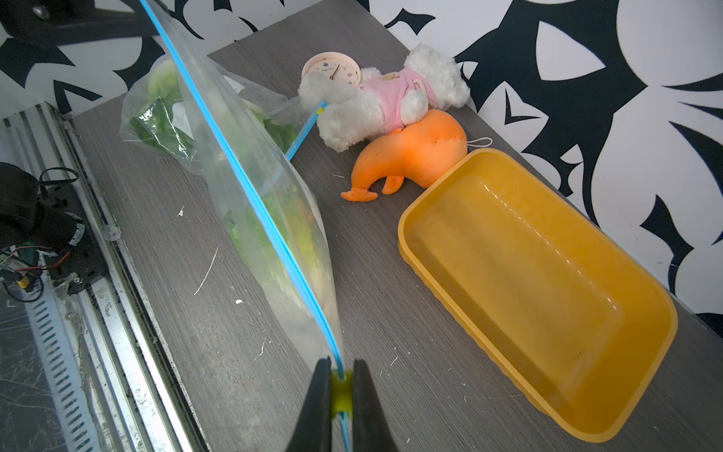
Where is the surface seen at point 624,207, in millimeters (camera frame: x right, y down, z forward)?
(464, -32, 424)

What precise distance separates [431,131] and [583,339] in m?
0.373

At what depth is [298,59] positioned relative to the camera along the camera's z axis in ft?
1.909

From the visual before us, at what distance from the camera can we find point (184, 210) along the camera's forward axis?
454 millimetres

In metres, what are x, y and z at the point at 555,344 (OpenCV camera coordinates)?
(0.311, 0.162, 0.378)

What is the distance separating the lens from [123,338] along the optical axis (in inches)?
14.99

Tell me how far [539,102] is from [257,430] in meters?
0.662

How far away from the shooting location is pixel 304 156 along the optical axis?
1.622 ft

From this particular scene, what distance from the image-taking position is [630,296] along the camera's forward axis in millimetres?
374

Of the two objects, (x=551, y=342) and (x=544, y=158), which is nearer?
(x=551, y=342)

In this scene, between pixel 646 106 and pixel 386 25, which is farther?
pixel 386 25

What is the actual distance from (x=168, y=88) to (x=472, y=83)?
566 millimetres

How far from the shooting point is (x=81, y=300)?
15.59 inches

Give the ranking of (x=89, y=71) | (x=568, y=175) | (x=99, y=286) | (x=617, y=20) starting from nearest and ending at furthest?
1. (x=617, y=20)
2. (x=99, y=286)
3. (x=568, y=175)
4. (x=89, y=71)

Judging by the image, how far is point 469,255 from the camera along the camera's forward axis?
1.400 ft

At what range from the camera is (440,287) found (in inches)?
13.60

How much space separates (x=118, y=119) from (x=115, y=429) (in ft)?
1.716

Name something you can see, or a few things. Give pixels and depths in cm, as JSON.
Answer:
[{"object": "yellow slider", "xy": [341, 394], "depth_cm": 8.5}]
